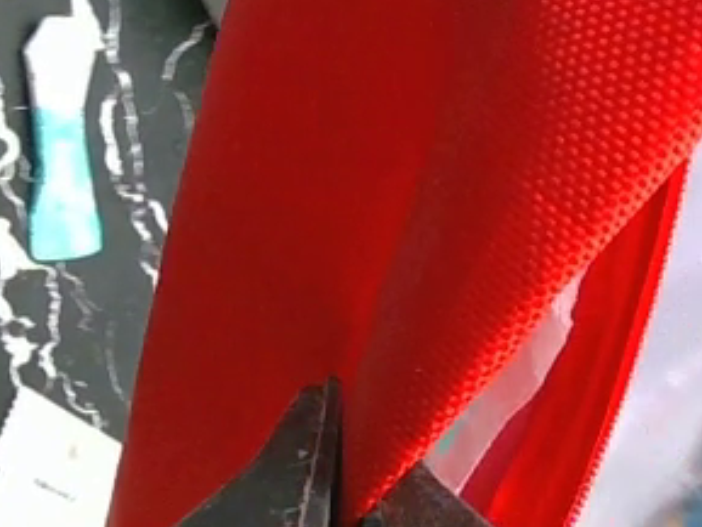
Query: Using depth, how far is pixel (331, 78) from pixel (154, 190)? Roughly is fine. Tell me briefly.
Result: Approximately 221 millimetres.
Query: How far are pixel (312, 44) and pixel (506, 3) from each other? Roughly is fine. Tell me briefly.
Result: About 45 millimetres apart.
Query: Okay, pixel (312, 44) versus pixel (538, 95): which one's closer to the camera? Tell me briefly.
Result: It's pixel (538, 95).
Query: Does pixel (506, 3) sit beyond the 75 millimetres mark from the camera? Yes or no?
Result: yes
